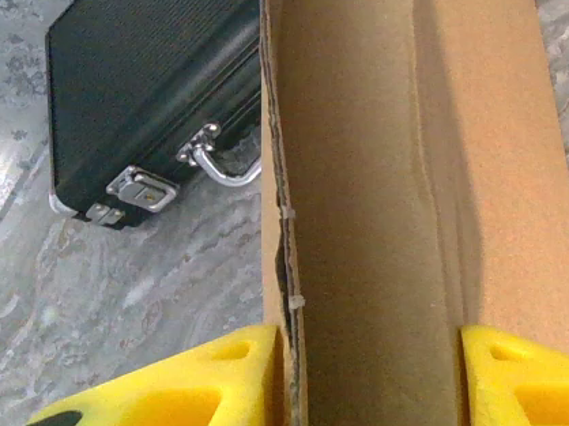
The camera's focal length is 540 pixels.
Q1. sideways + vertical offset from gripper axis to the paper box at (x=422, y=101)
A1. 1.1 cm to the right, 3.6 cm up.

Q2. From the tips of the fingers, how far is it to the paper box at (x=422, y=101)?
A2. 4.9 cm.

